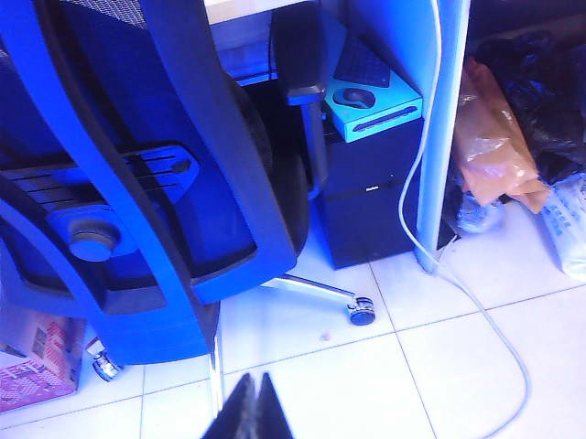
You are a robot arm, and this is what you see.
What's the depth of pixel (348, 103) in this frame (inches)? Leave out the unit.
29.1

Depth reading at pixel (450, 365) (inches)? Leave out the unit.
33.6

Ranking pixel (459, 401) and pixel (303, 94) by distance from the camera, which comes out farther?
pixel (459, 401)

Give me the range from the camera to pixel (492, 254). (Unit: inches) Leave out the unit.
39.7

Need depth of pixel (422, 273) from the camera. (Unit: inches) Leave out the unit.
39.5

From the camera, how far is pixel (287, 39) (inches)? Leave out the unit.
23.2

